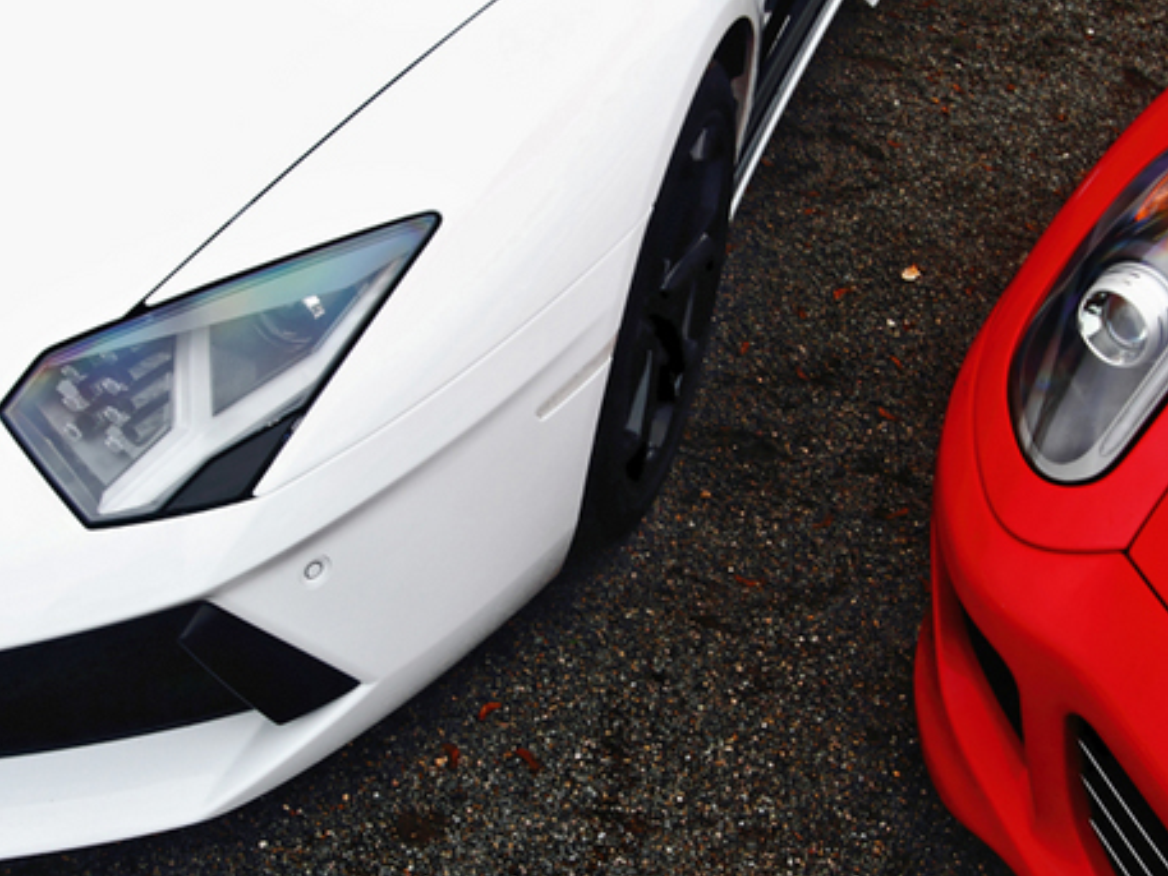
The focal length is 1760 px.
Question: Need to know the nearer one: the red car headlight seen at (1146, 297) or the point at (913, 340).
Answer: red car headlight seen at (1146, 297)

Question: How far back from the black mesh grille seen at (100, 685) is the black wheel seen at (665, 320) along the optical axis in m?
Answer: 0.58

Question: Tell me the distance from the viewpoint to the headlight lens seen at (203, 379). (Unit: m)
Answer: 1.78

